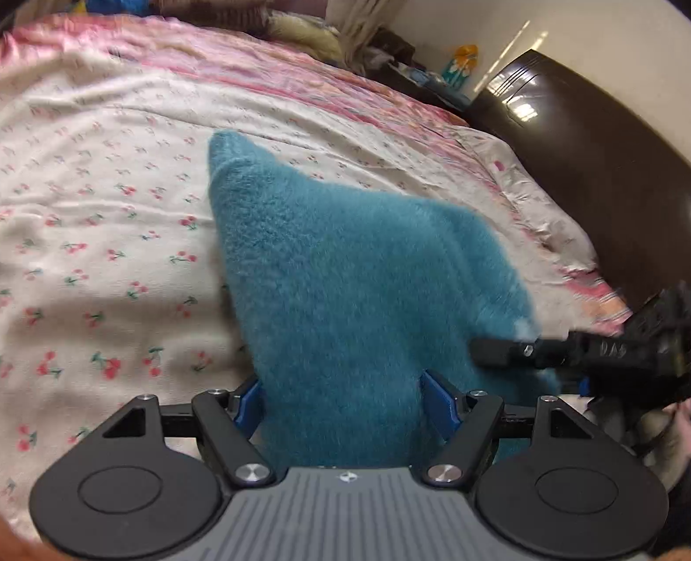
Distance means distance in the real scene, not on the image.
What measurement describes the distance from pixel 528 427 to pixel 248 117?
46.7cm

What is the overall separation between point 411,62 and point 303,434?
2256 mm

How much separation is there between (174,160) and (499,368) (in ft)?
1.078

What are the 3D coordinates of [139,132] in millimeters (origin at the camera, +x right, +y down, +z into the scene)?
(-221, -163, 274)

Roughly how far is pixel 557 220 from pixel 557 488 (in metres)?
0.985

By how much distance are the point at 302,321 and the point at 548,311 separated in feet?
1.638

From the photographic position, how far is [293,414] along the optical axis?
4.90 inches

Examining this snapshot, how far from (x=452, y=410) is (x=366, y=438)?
42 mm

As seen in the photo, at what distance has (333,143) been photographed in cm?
47.1

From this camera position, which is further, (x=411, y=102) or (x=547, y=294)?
(x=411, y=102)

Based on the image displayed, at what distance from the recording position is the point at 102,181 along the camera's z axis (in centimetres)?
20.7

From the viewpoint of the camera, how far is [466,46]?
1.479 meters

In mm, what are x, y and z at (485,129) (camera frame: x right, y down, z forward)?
(654, -718, 1324)

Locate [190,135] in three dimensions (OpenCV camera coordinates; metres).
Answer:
(-0.175, -0.168, 0.318)

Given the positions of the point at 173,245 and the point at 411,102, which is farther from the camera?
the point at 411,102

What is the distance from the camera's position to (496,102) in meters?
1.287

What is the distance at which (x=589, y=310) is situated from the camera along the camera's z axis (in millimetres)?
618

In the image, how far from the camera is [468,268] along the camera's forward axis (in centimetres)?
22.7

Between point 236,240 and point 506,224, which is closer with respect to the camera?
point 236,240

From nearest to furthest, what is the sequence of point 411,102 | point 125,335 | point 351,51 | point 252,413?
point 252,413
point 125,335
point 411,102
point 351,51

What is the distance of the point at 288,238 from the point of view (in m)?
0.166

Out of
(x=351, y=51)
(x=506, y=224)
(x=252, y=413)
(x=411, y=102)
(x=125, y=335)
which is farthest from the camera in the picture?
(x=351, y=51)

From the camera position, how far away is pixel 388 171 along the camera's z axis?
1.592 feet
